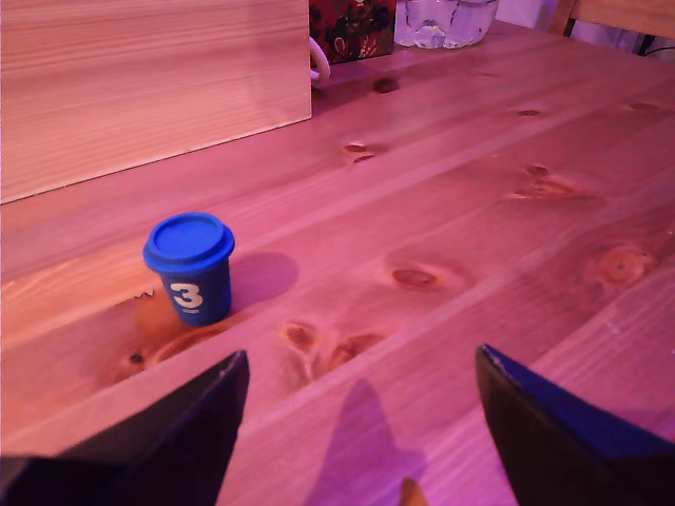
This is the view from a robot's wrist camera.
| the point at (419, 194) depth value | 30.1 centimeters |
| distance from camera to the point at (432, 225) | 27.4 centimeters |
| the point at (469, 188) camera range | 30.9 centimeters |
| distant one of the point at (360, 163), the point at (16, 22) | the point at (360, 163) |
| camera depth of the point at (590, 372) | 19.2 centimeters |
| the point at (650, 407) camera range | 18.0 centimeters |
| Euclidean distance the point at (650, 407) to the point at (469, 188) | 16.7 centimeters |
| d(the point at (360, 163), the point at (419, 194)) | 5.5 centimeters |
